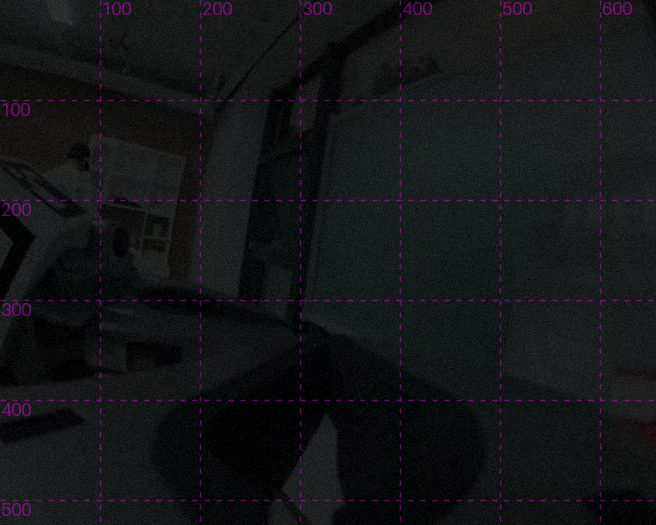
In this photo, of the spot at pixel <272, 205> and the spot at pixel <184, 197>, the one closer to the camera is the spot at pixel <272, 205>.
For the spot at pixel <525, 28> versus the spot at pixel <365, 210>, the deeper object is the spot at pixel <365, 210>.
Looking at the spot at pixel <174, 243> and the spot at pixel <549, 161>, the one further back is the spot at pixel <174, 243>.
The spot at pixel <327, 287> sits 1.52 m from the camera.
